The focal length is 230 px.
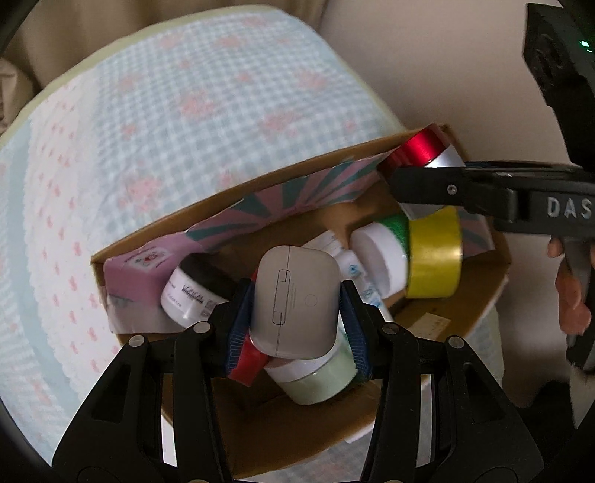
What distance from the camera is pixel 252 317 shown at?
0.308 feet

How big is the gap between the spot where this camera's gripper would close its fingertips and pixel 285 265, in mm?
40

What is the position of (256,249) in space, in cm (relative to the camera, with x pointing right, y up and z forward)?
(-3.3, -1.6, 17.9)

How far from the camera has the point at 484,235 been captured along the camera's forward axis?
168 millimetres

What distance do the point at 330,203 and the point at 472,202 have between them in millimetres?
127

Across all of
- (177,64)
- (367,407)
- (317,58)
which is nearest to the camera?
(367,407)

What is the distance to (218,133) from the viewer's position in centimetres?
19.6

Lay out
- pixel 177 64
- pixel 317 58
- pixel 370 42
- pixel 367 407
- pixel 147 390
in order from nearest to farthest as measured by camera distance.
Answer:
pixel 147 390
pixel 367 407
pixel 177 64
pixel 317 58
pixel 370 42

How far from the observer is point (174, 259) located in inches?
5.54

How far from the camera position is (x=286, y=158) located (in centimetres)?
20.4

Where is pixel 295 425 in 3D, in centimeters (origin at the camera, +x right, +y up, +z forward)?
(-0.2, -13.7, 11.5)

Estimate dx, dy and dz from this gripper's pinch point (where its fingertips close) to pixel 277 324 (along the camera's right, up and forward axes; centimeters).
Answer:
(-0.8, -0.5, -4.2)

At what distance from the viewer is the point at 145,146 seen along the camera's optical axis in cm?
17.8

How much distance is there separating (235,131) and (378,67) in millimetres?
437

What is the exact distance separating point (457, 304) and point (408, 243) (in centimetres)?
8.2

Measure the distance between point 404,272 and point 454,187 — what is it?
8.2 cm

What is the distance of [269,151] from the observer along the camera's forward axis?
20.2cm

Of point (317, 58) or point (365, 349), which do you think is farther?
point (317, 58)

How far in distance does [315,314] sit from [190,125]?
206 mm

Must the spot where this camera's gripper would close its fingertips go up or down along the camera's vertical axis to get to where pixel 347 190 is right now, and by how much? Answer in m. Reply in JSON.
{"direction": "up", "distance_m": 0.065}

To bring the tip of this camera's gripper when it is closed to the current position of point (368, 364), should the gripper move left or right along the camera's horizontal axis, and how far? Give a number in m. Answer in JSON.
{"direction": "right", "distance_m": 0.022}

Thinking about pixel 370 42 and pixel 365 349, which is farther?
pixel 370 42

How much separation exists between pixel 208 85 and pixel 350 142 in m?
0.170

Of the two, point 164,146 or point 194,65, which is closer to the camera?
point 164,146

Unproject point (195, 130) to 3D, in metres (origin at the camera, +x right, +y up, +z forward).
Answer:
(-0.099, 0.095, 0.192)

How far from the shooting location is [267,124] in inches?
8.18

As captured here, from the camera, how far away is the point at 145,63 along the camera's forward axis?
193mm
